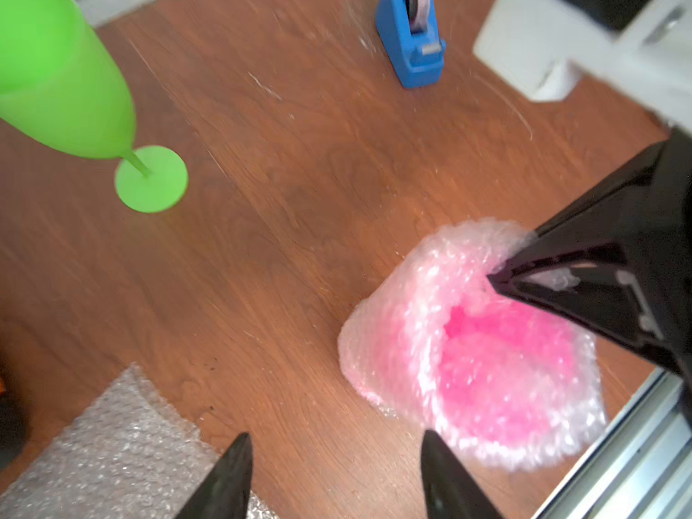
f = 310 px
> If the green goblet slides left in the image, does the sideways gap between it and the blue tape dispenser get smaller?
No
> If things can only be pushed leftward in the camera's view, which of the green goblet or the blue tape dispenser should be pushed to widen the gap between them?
The green goblet
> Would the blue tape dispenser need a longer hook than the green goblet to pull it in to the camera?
Yes
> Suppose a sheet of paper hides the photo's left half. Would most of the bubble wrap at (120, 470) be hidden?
Yes
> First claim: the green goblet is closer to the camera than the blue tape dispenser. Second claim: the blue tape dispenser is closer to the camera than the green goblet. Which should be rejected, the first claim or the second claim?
The second claim
